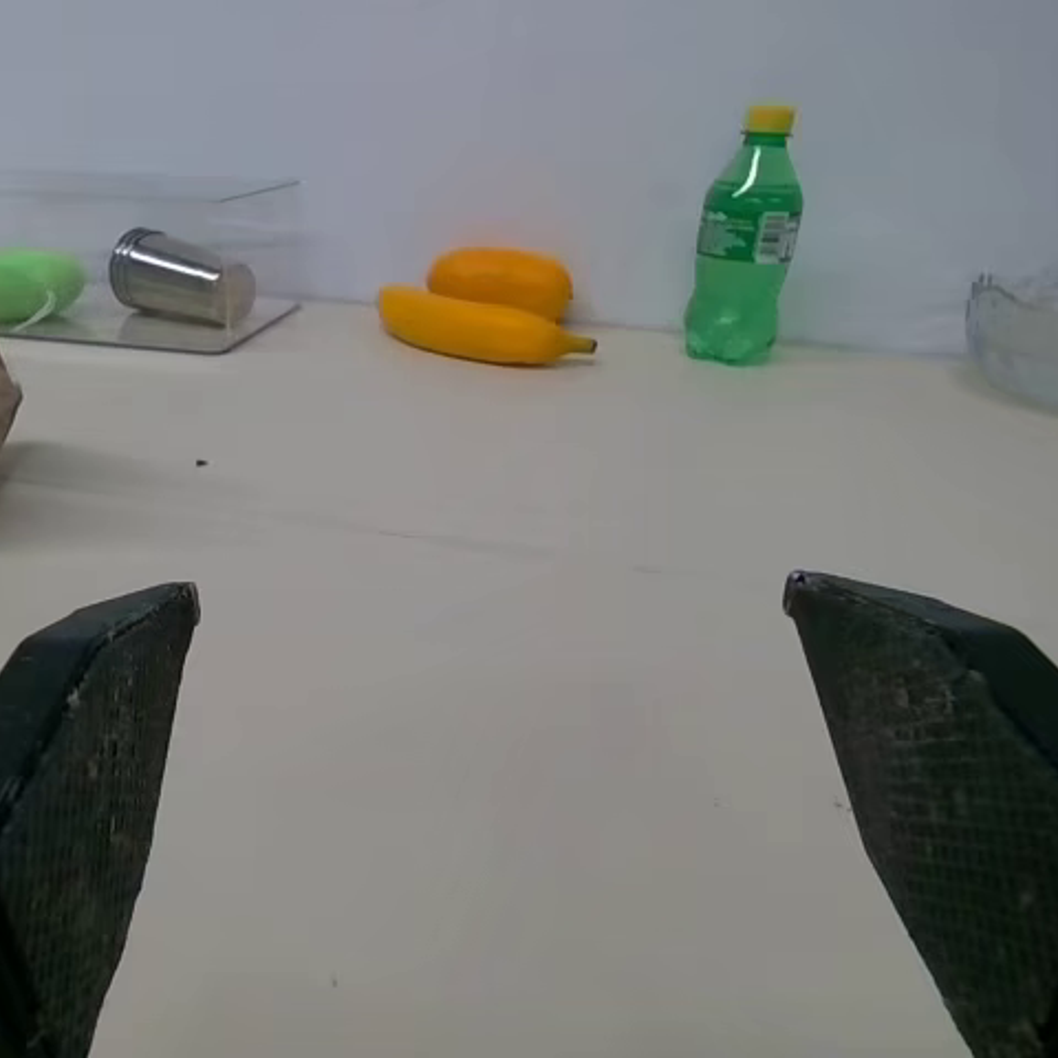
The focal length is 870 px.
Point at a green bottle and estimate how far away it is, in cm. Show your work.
Pixel: (741, 236)
Edge pixels: (724, 362), (771, 106)
Size in the image = √((771 − 724)² + (362 − 106)²) = 260 px
Actual size ≈ 16.1 cm
Distance = focal length × actual size ÷ size in the image = 870 × 16.1 ÷ 260 = 53.9 cm
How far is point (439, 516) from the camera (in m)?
0.36
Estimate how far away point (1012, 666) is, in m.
0.07
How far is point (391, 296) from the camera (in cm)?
62.3
